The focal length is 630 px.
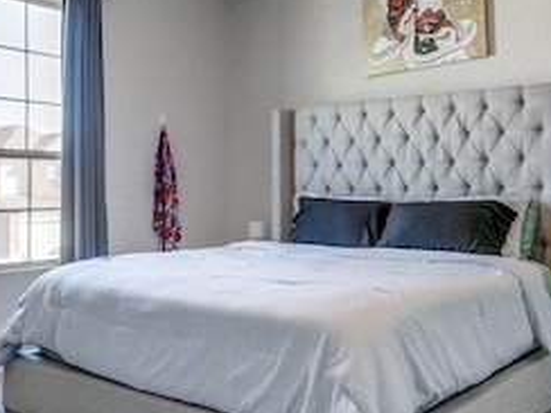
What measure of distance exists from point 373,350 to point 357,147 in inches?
99.7

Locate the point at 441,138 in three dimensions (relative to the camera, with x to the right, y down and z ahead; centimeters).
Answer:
(104, -43, 391)

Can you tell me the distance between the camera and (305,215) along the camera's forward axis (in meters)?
4.10

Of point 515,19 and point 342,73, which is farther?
point 342,73

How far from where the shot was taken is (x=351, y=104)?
170 inches

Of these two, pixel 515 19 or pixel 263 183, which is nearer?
pixel 515 19

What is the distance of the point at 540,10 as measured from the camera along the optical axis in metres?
3.70

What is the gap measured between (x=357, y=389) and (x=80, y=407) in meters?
1.39

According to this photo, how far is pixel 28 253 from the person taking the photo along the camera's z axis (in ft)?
13.7

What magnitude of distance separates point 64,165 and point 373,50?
2244 mm

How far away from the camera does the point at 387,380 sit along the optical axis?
192 centimetres

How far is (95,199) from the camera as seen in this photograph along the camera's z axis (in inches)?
167

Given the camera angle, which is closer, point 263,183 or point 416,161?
point 416,161

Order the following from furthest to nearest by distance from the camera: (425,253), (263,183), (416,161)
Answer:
(263,183)
(416,161)
(425,253)

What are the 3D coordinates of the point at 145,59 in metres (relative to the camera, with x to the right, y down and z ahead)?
(-0.96, -1.10, 4.69)

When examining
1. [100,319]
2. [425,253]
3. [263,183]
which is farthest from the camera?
[263,183]

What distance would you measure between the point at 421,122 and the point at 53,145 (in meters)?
2.43

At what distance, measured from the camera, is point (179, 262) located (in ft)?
10.4

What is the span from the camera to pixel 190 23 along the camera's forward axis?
502 centimetres

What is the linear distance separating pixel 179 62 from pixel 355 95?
56.2 inches

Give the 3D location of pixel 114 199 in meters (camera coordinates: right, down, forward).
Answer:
(-1.14, -0.06, 4.52)

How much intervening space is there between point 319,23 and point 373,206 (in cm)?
166

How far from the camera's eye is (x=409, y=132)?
13.3 feet
